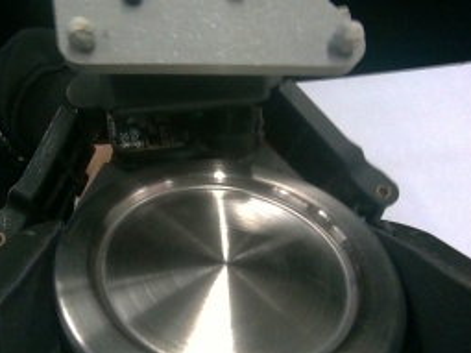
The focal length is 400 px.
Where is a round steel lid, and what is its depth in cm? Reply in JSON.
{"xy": [231, 305], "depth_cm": 7.3}
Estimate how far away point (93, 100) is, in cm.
12.7
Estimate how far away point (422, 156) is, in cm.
34.9
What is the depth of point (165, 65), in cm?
7.8
